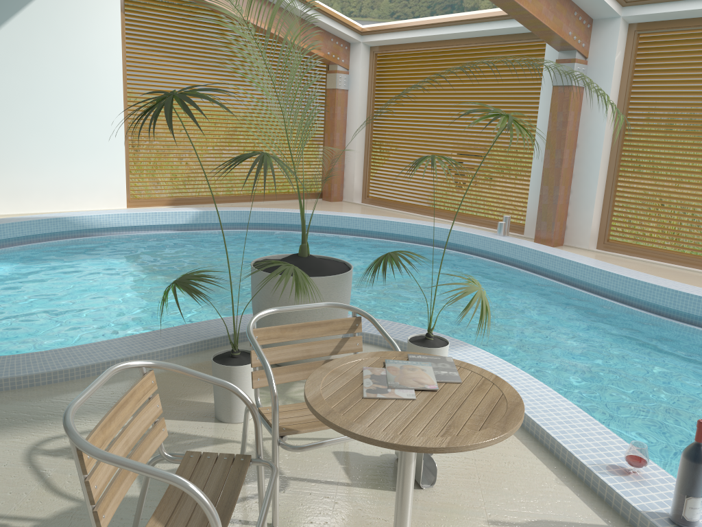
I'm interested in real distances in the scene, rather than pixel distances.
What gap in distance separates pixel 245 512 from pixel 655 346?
14.4ft

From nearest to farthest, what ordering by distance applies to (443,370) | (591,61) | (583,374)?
(443,370)
(583,374)
(591,61)

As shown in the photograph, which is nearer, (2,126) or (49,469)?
(49,469)

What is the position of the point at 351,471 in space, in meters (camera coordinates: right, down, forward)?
(0.00, 0.95, 2.78)

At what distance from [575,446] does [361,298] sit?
372 cm

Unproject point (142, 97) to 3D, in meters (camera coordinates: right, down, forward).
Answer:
(-3.48, -2.77, 10.16)

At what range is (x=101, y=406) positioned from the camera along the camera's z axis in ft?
10.7

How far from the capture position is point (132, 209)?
31.0 feet

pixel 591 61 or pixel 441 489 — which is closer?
pixel 441 489

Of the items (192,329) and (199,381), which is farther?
(192,329)

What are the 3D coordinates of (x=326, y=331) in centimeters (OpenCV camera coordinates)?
(-11, 31, 277)

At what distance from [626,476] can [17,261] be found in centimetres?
702

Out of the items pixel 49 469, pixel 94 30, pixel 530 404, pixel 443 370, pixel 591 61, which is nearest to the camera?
pixel 443 370

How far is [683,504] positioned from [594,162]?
262 inches

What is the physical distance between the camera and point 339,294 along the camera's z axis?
12.4ft

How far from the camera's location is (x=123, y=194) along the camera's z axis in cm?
981

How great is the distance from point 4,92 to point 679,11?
8.85m

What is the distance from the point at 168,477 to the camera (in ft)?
5.16

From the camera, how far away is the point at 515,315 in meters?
6.15

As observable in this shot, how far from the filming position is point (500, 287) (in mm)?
7231

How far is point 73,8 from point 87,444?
353 inches

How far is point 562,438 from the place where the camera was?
3.02 meters

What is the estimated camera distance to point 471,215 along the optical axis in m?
10.5
